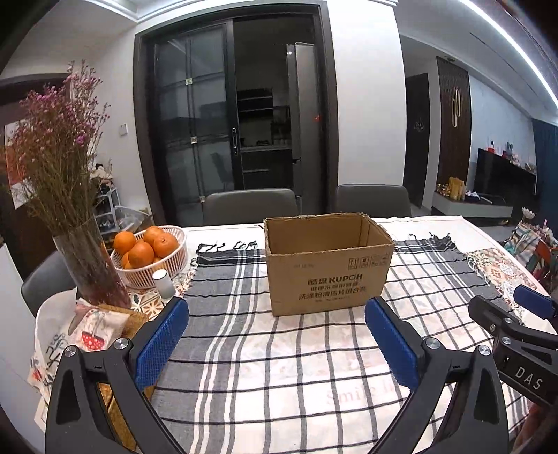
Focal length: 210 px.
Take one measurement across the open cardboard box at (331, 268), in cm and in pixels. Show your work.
Actual size ~ 20.9 cm
Edge pixels: (326, 214), (335, 310)
Size in pixels = sqrt((335 - 326)**2 + (310 - 214)**2) = 96 px
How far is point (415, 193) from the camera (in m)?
2.837
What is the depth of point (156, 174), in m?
1.589
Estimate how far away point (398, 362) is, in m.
0.070
